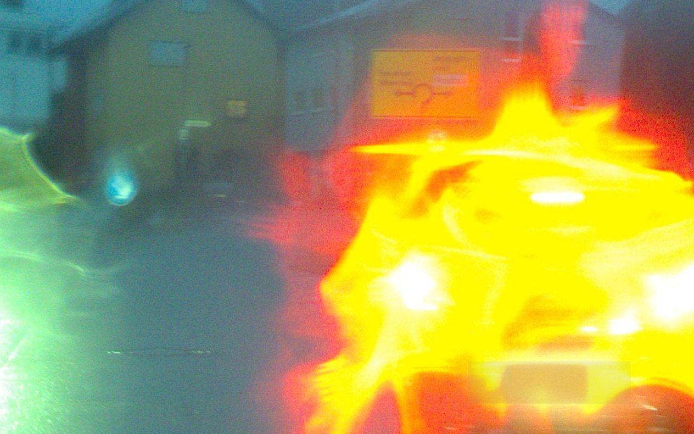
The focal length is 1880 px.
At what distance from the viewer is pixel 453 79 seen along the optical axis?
3204cm

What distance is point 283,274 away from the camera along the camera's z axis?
3226cm

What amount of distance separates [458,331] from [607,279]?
71cm

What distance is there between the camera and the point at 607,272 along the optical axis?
831 cm

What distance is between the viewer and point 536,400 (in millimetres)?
8311

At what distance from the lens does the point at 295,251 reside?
32.2 m

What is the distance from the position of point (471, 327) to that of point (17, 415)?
3529mm

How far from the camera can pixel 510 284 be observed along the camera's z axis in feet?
27.6

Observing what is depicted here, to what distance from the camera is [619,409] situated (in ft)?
27.0

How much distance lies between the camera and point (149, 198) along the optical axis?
124ft

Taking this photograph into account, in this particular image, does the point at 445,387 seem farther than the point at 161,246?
No

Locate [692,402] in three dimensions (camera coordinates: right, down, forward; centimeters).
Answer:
(150, 80, 816)

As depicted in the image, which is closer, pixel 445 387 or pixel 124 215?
pixel 445 387

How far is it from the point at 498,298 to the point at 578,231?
1.54ft

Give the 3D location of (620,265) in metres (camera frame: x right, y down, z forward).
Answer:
(1.21, 0.21, 8.32)

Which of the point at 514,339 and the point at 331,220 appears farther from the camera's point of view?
the point at 331,220

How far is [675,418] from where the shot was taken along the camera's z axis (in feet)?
26.8

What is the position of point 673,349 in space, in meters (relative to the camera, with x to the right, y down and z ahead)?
(1.43, 0.57, 8.19)

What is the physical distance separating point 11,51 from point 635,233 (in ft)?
230

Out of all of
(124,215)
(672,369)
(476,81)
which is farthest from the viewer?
(124,215)

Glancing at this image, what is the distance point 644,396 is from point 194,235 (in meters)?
29.9

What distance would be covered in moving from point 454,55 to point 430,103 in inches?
35.7

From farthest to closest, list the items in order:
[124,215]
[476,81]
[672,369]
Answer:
[124,215] → [476,81] → [672,369]
